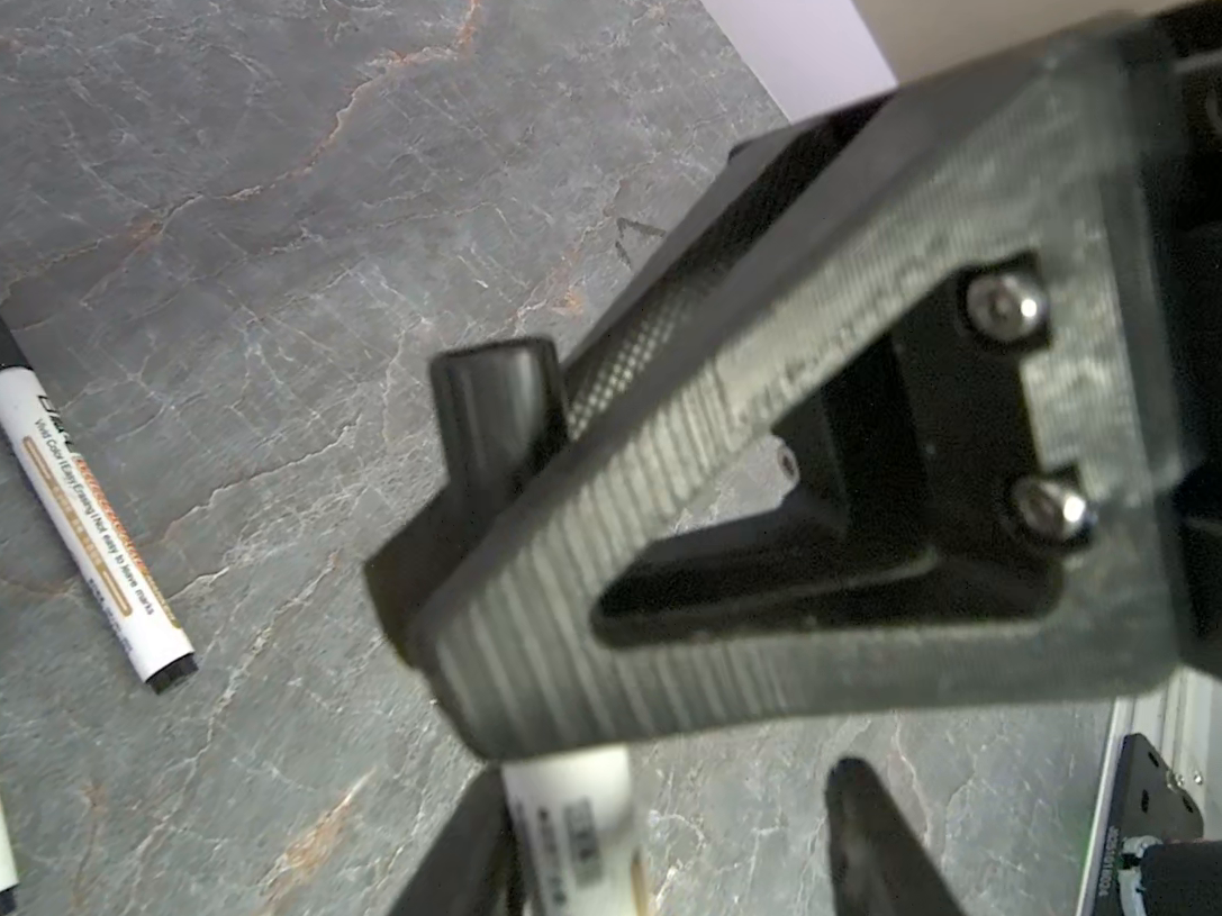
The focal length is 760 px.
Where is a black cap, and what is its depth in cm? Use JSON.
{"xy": [492, 409], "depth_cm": 7.2}
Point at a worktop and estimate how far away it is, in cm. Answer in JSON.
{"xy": [154, 64], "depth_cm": 31.5}
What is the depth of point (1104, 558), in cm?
7.8
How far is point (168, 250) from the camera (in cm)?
28.5
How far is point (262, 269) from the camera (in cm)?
30.3
